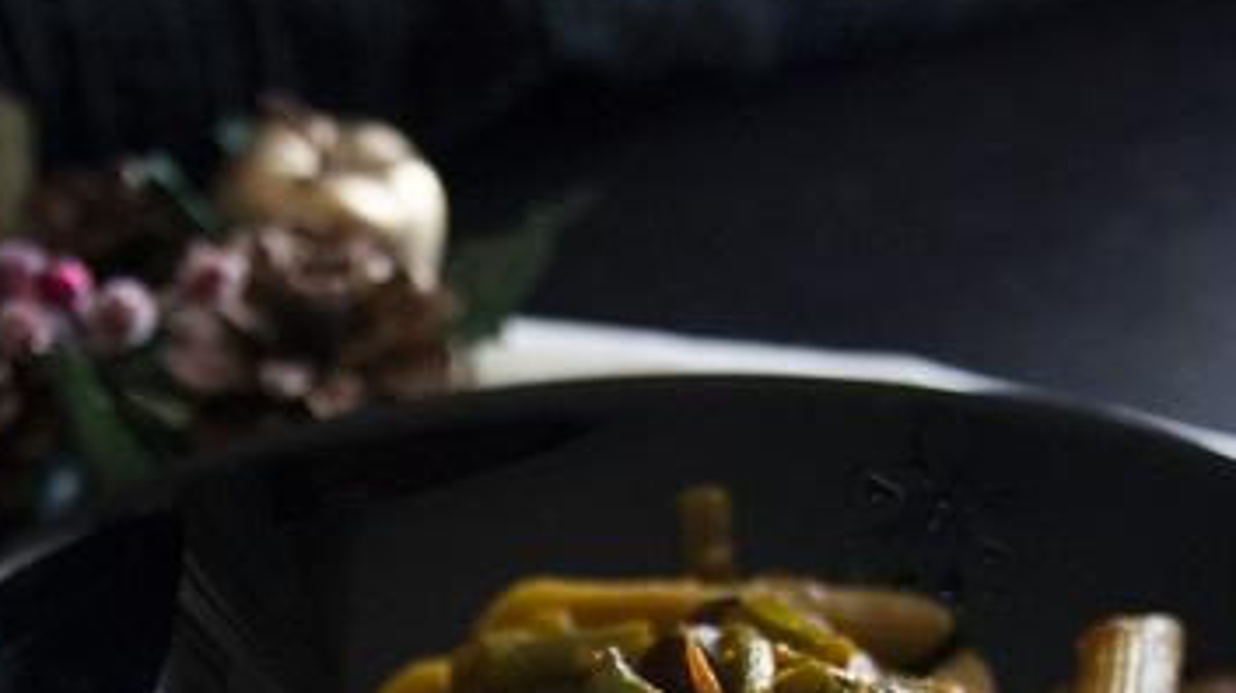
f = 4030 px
depth at the pine cone seen at x=302, y=327 (inches): 21.1
